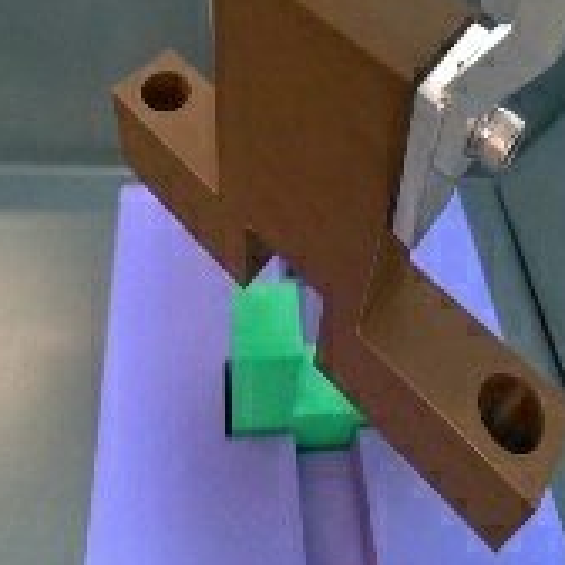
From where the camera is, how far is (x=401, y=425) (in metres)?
0.17

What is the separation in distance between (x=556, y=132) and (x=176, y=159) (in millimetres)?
352

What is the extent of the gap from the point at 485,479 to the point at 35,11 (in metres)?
0.35

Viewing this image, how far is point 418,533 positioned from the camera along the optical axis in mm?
260

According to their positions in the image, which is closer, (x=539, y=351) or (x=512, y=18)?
(x=512, y=18)

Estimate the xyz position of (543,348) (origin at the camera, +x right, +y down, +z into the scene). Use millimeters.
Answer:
(191, 36, 381)

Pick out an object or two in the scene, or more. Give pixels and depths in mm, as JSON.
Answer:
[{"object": "brown T-shaped wooden block", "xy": [331, 220], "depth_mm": 146}]

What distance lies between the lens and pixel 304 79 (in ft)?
0.42

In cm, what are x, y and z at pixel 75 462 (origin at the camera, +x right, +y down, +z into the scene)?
(-11.9, 7.7, 31.1)

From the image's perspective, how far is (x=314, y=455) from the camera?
0.962ft

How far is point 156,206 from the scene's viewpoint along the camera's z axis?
1.091 feet

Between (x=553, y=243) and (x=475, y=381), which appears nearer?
(x=475, y=381)

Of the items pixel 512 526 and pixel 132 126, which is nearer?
pixel 512 526

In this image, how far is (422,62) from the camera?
10.8 cm

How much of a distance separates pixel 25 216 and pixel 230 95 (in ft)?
0.95

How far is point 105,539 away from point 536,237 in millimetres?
344

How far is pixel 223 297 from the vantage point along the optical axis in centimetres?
30.8

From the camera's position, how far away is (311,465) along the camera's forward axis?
29.1 cm
